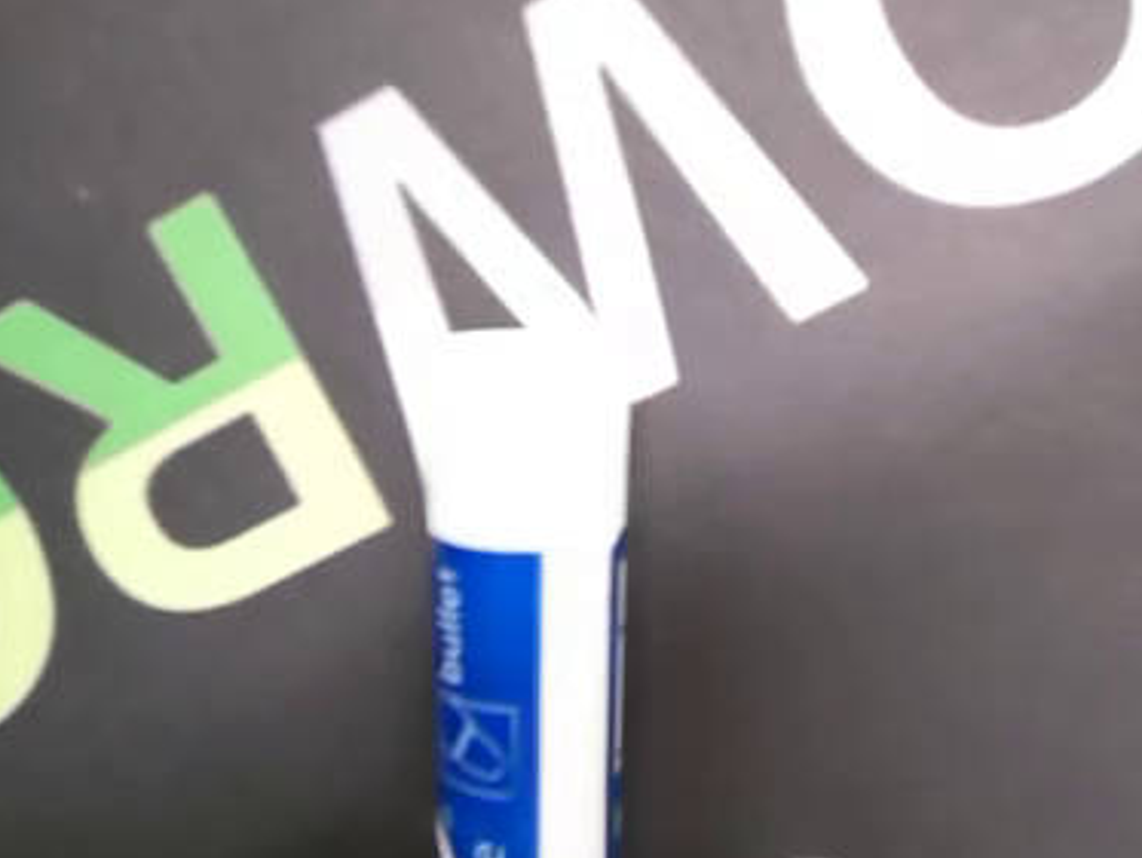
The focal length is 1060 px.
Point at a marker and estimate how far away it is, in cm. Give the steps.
Location: (525, 433)
Endpoints: (439, 735), (619, 735)
Span in pixels = 619 - 439 = 180 px
Physical span ≈ 1.7 cm
Distance from the camera = focal length * physical span / span in pixels = 1060 * 1.7 / 180 = 10.0 cm
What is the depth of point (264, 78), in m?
0.107
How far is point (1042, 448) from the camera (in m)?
0.104
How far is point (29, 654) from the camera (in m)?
0.121
